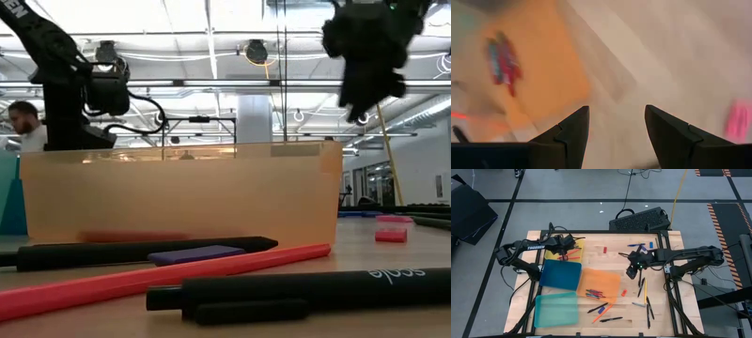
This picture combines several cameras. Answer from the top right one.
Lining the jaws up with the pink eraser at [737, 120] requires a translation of 0.175 m right and 0.062 m down.
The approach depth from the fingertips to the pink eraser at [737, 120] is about 0.081 m.
